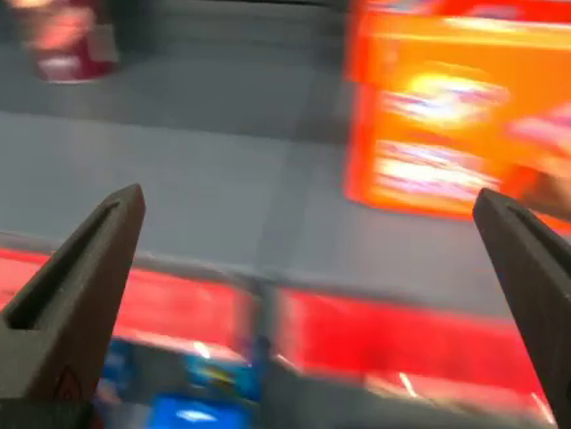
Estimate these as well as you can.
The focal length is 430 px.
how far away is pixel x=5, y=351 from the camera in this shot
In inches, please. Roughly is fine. It's 3 in away.
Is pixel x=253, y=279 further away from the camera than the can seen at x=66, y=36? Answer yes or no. No.
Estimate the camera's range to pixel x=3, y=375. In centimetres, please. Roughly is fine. Estimated at 7 cm.
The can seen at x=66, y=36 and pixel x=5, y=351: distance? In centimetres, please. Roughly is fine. approx 40 cm
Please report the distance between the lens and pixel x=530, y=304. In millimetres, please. Roughly 97 mm from the viewpoint.
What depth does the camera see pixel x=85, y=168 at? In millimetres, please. Estimated at 305 mm.
